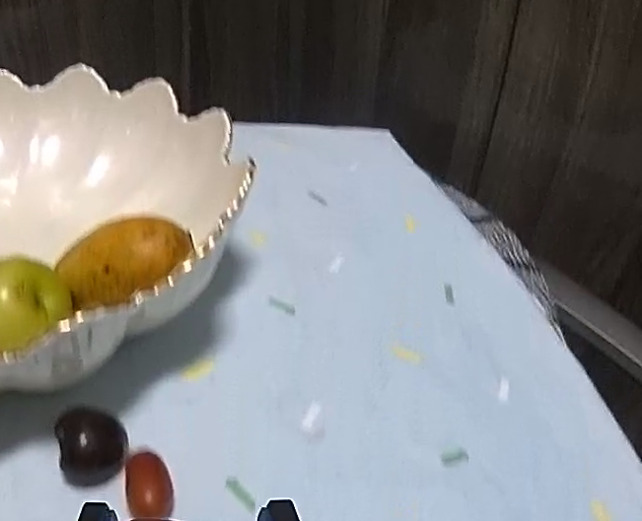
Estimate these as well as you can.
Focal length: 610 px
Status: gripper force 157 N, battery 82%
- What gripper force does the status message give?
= 157 N
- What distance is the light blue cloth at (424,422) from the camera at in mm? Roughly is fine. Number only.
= 250
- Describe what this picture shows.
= A white bowl with gold trim holds a green fruit and a yellowish-brown one on a table with a light blue cloth, with a dark round fruit and a small reddish oval one beside it.
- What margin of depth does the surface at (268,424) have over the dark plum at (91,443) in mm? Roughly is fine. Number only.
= 42
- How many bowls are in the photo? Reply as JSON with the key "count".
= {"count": 1}
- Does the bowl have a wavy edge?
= Yes, the bowl has a wavy, scalloped edge.
